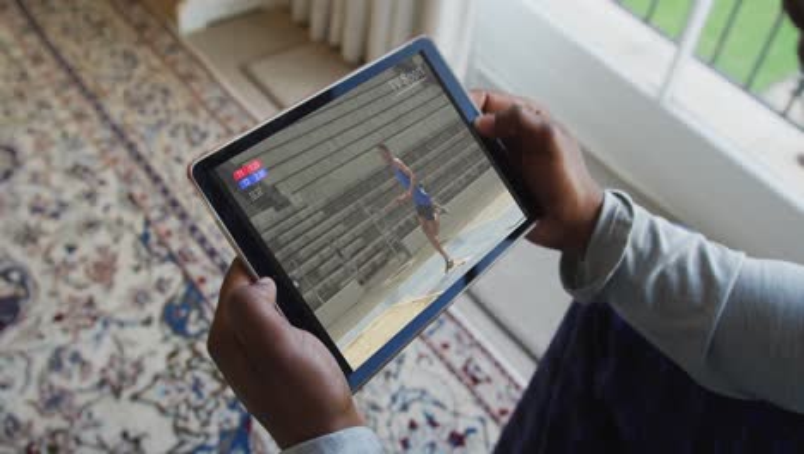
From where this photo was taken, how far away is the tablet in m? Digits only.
0.666
